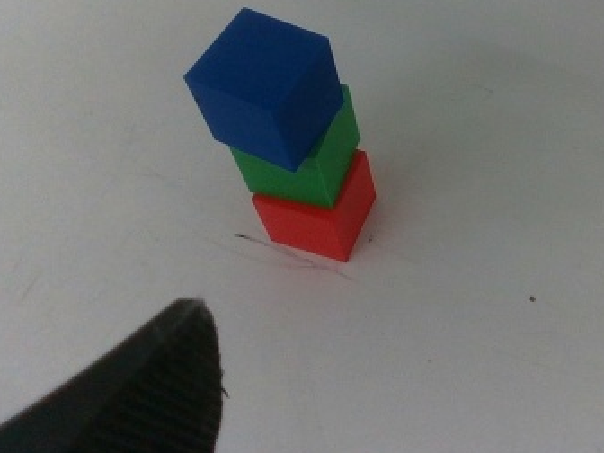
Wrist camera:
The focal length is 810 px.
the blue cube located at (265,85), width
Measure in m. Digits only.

0.071

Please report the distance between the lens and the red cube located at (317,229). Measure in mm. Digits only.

457

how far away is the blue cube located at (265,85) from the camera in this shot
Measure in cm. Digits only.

37.2

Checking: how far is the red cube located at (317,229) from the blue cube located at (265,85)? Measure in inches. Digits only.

4.5

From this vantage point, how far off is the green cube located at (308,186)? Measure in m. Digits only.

0.427

